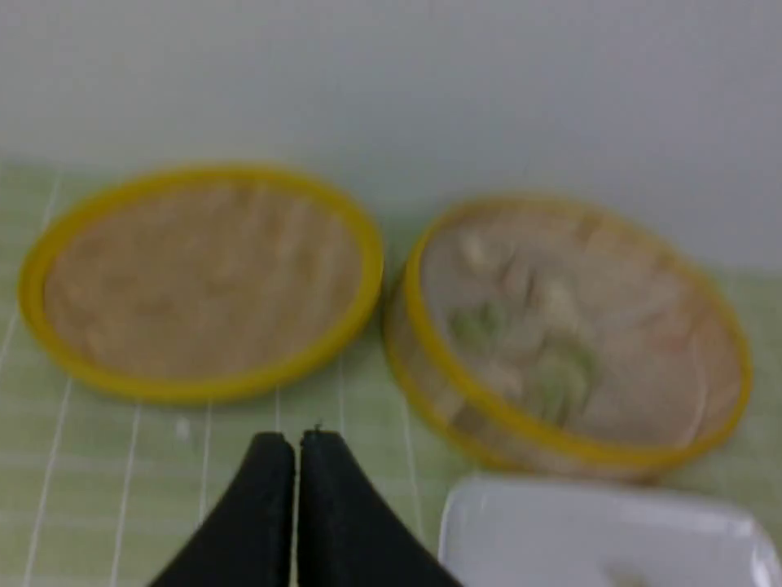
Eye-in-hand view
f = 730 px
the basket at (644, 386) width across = 0.264 metres
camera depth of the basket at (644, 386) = 0.546 metres
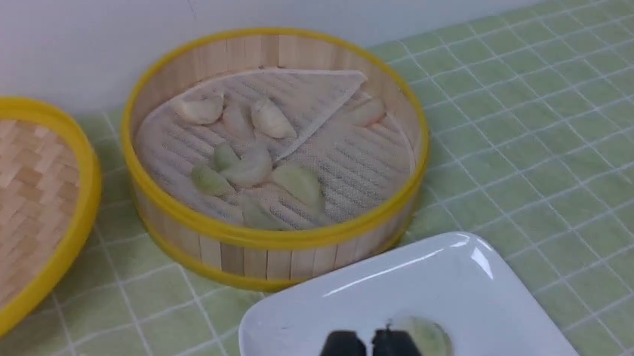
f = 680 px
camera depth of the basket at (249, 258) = 0.521 metres
